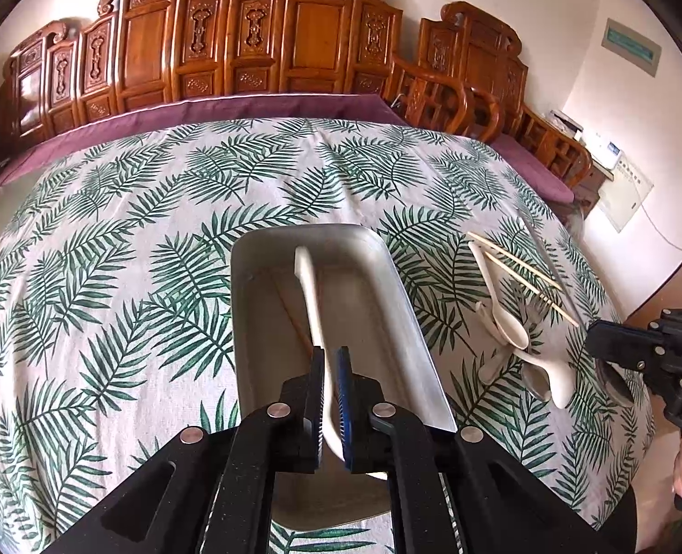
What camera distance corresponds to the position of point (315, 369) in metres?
0.10

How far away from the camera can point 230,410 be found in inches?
6.90

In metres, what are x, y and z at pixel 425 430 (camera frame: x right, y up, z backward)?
(0.025, -0.044, -0.071)

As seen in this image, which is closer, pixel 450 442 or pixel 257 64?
pixel 450 442

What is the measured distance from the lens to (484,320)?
0.27 metres

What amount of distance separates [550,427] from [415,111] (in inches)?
38.19

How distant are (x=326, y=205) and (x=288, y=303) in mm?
146

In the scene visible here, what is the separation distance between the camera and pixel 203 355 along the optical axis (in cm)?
19.6

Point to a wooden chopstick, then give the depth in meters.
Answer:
(301,335), 0.223 meters

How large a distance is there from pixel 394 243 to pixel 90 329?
326 mm

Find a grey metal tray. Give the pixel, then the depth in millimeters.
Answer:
(401, 296), 204 millimeters

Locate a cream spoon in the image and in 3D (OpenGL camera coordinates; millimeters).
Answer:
[309, 290], at (-27, -11, -242)

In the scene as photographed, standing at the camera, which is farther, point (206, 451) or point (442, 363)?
point (442, 363)

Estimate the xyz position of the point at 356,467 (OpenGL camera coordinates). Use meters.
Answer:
(0.005, -0.051, -0.064)

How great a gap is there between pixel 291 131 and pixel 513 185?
0.47 meters

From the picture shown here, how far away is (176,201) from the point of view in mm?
296

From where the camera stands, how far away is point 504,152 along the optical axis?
35.23 inches

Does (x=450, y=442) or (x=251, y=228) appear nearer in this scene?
(x=450, y=442)

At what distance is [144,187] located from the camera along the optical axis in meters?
0.30

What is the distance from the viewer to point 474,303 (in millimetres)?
278
